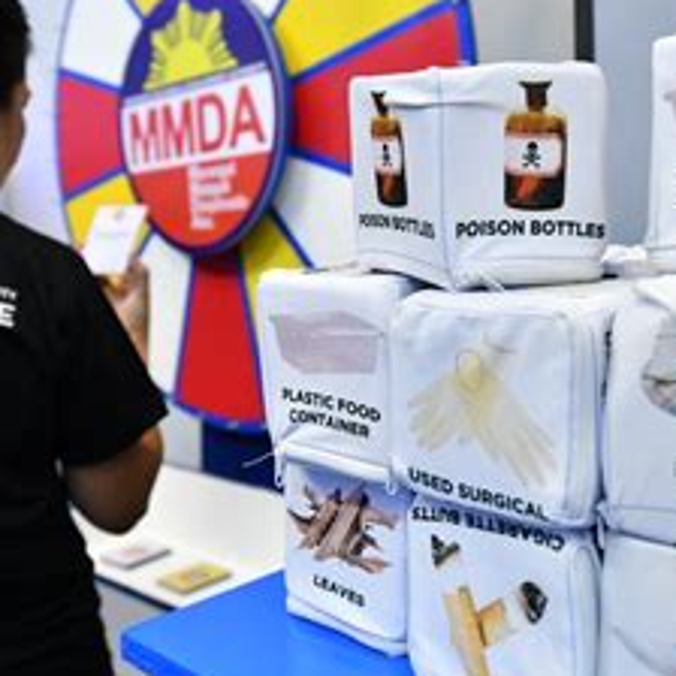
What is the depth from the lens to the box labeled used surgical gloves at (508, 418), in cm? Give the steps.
Edges: (524, 288), (524, 521)
Real span parallel to the image plane ≈ 15.6 cm
Span in pixels = 521 - 288 = 233 px
Focal length ≈ 1000 px
Depth = focal length · real span / span in pixels = 1000 · 15.6 / 233 = 67.0 cm
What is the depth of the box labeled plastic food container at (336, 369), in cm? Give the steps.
Edges: (335, 270), (336, 455)
Real span parallel to the image plane ≈ 14.7 cm
Span in pixels = √((336 - 335)² + (455 - 270)²) = 185 px
Depth = focal length · real span / span in pixels = 1000 · 14.7 / 185 = 79.5 cm
